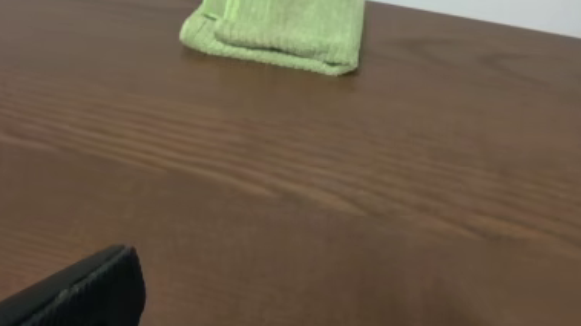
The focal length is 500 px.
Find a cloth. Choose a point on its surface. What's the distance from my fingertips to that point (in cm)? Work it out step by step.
Where the fingertips would meet: pixel (361, 276), depth ≈ 9.5 cm
Cloth: pixel (282, 22), depth ≈ 48.2 cm
Forward = object depth − fingertip depth = 48.2 − 9.5 = 38.7 cm
Right of the fingertips ≈ -8.0 cm
Down from the fingertips ≈ -10.9 cm
Straight-line distance = √(forward² + right² + down²) = √(38.7² + (-8.0)² + (-10.9)²) = 41.0 cm
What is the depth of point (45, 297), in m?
0.070
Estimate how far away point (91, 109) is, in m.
0.388
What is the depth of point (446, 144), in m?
0.401
